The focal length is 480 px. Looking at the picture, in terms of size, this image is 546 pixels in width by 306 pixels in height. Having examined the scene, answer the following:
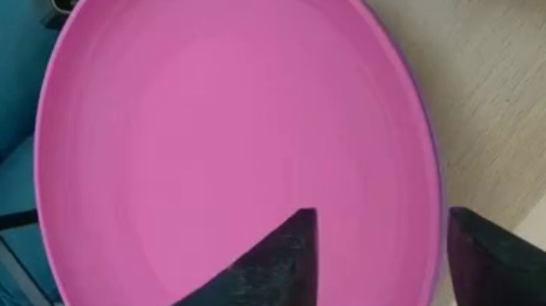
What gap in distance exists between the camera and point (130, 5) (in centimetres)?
21.0

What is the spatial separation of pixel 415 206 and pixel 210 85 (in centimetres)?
10.6

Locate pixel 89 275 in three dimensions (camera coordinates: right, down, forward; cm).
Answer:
(-8.4, 5.7, 24.0)

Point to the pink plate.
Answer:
(228,127)

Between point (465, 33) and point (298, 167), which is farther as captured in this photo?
point (298, 167)

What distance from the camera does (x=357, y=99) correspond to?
0.556 feet

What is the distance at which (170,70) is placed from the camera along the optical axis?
8.75 inches

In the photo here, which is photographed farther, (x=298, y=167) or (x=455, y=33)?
(x=298, y=167)

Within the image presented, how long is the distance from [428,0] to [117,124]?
0.155 m

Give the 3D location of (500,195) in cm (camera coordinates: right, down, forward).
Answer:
(7.7, 1.5, 15.3)

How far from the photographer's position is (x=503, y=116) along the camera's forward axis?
0.495 feet

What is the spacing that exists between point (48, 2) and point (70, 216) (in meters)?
0.269

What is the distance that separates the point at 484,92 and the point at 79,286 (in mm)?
198

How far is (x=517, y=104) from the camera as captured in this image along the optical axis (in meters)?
0.148

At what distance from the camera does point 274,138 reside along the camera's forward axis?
199 mm

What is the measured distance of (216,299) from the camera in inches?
2.62

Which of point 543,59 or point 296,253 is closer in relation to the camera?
point 296,253

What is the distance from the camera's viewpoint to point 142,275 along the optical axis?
0.242 metres
